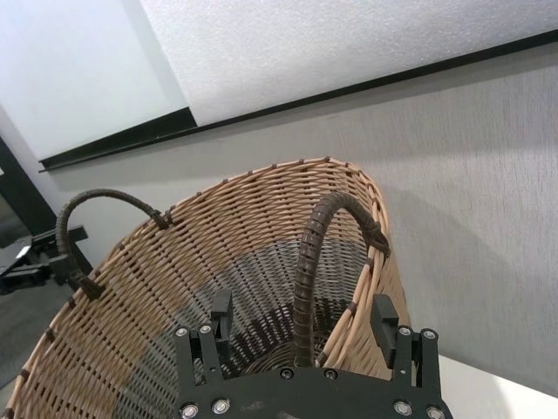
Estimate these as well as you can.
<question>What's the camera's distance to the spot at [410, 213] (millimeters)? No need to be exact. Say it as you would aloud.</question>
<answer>Five hundred sixty-four millimetres</answer>
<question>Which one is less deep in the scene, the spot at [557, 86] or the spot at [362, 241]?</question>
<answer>The spot at [557, 86]</answer>
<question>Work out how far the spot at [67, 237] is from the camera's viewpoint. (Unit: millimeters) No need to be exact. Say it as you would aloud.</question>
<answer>Three hundred ninety-eight millimetres</answer>
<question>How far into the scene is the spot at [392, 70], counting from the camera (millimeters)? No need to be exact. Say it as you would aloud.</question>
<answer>Four hundred forty-five millimetres</answer>
